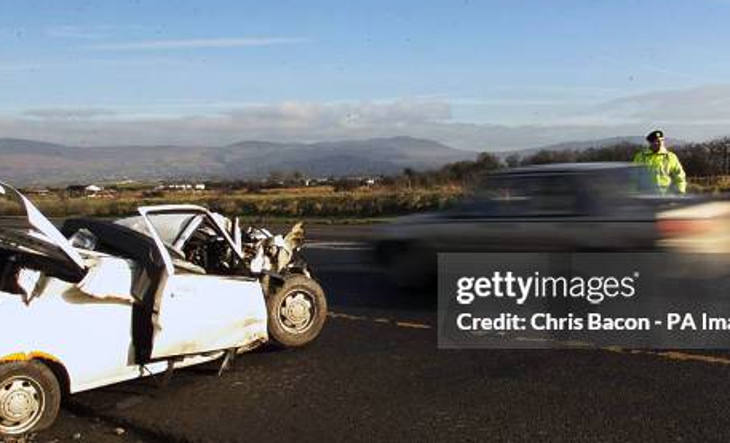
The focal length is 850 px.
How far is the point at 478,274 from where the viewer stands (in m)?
9.31

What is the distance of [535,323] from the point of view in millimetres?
8352

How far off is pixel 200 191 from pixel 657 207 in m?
51.4

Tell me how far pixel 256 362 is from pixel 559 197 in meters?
3.62

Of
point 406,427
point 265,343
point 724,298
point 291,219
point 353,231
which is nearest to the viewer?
point 406,427

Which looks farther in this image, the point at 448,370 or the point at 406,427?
the point at 448,370

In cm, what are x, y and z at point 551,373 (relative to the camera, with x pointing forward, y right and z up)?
(651, 141, -115)

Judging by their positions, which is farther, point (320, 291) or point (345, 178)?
point (345, 178)

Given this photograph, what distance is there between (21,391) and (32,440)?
12.6 inches

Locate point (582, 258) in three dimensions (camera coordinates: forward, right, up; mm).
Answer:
(8582, 2167, -366)

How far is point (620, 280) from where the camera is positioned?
8696 millimetres

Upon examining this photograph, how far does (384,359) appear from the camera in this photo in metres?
7.21

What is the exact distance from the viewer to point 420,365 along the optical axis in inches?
273

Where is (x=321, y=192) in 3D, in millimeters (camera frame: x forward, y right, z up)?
(47472, -2399, 1600)

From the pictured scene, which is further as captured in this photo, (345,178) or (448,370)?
(345,178)

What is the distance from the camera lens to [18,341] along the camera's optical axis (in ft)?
17.8

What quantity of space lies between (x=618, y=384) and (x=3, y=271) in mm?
4402

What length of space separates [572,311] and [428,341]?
1.78m

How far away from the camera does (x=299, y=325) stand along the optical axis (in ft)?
25.4

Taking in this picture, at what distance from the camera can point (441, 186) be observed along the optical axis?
37.2 metres

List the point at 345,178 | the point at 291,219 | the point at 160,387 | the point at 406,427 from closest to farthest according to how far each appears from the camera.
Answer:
1. the point at 406,427
2. the point at 160,387
3. the point at 291,219
4. the point at 345,178

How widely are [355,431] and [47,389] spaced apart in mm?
2032

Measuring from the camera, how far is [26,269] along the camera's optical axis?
5.66 m
